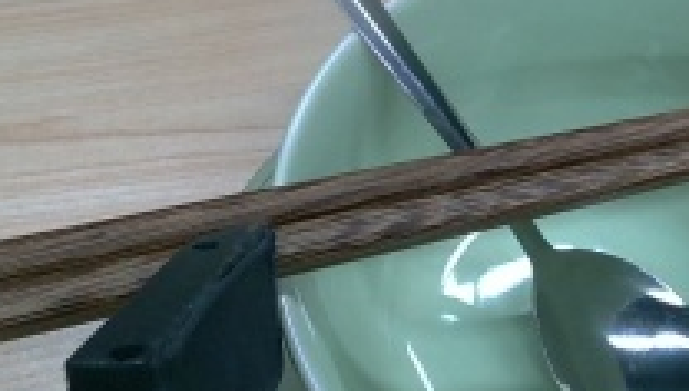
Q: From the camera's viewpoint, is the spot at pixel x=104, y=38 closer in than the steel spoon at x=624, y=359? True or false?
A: false
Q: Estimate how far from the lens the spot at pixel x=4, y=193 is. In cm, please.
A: around 19.8cm
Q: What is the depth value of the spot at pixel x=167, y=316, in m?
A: around 0.073m
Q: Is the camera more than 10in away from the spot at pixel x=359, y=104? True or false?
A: false
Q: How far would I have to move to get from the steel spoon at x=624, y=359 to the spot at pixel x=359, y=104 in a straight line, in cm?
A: around 7.2cm
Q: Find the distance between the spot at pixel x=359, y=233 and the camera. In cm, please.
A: around 9.6cm
